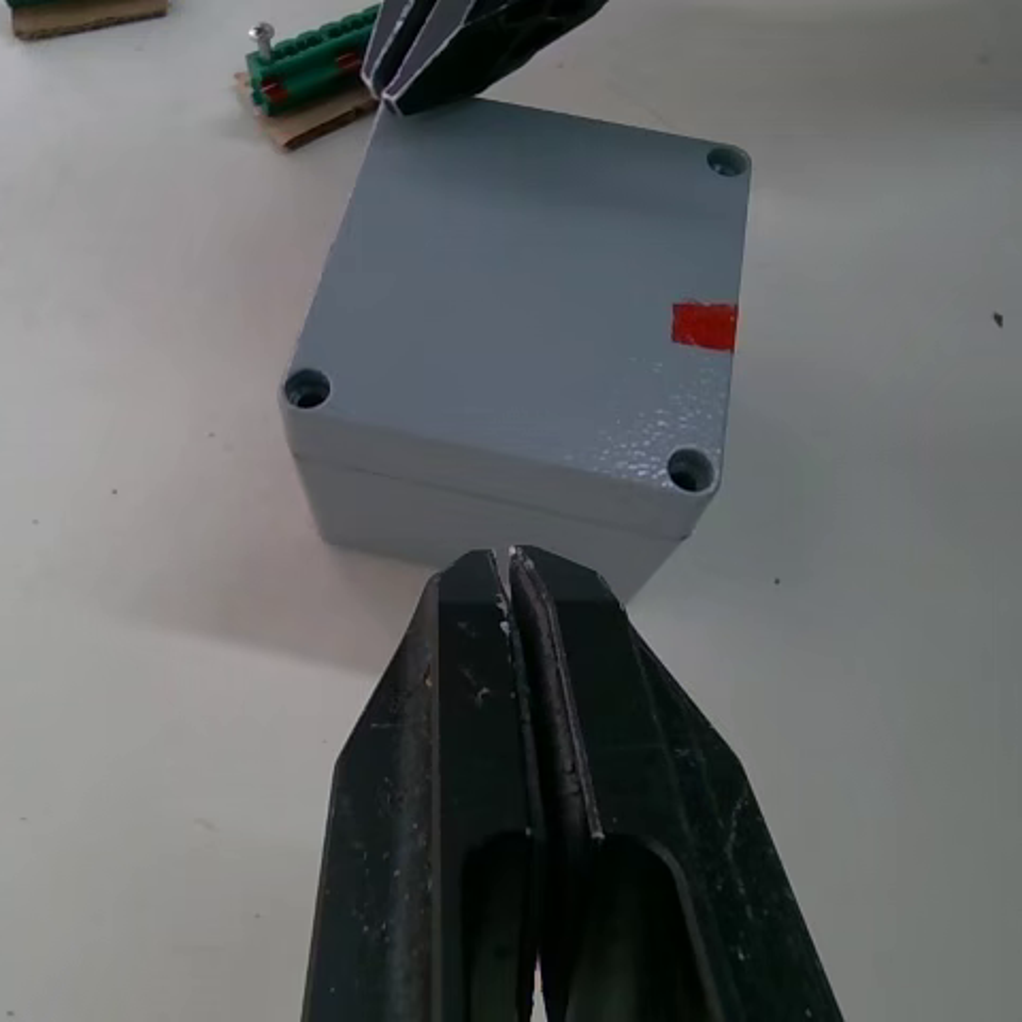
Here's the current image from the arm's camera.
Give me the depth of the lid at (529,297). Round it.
14 cm
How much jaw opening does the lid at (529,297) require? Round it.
7 cm
